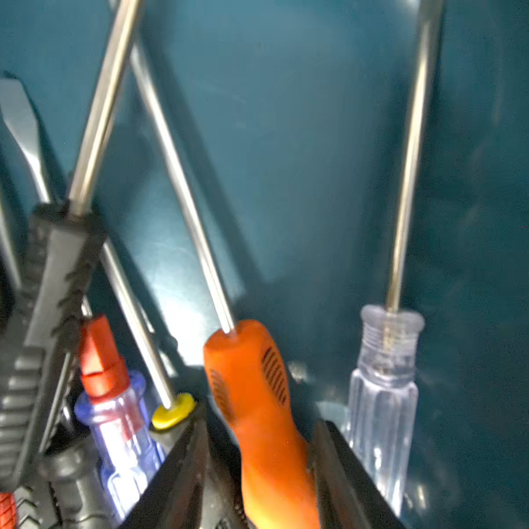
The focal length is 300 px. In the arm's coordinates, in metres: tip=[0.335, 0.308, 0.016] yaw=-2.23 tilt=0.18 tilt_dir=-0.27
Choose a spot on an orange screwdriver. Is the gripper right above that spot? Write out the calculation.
Orange screwdriver: at (246, 382)
Going straight down, the gripper lands at: (265, 437)
Gap right in the image ≈ -0.005 m
Gap up in the image ≈ 0.019 m
Image right, in the arm's axes = (cos(yaw), sin(yaw)) = (cos(-2.23), sin(-2.23)) = (-0.612, -0.790)
Image up, in the arm's axes = (-sin(yaw), cos(yaw)) = (0.790, -0.612)
Move = gap right × image right + gap up × image up = -0.005 × (-0.612, -0.790) + 0.019 × (0.790, -0.612) = (0.018, -0.008) m
Target = tip + move = (0.335, 0.308) + (0.018, -0.008) = (0.353, 0.300) m
Distance to move = √(0.018² + (-0.008)²) = 0.01970 m
Lined up (within 0.02 m)? 0.01970 < 0.02, so yes
